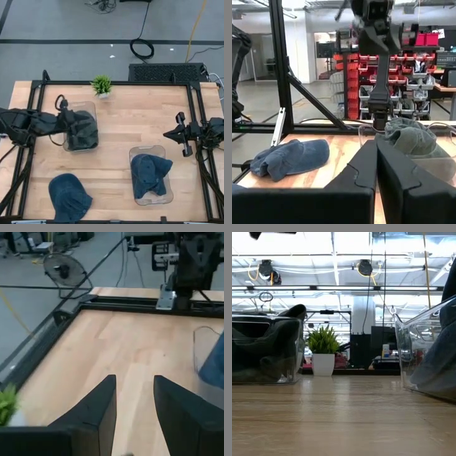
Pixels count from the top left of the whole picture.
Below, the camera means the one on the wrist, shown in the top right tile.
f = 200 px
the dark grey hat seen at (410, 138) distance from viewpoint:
0.40 m
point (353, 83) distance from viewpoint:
2.63 m
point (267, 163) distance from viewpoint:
0.47 m
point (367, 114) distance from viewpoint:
2.41 m
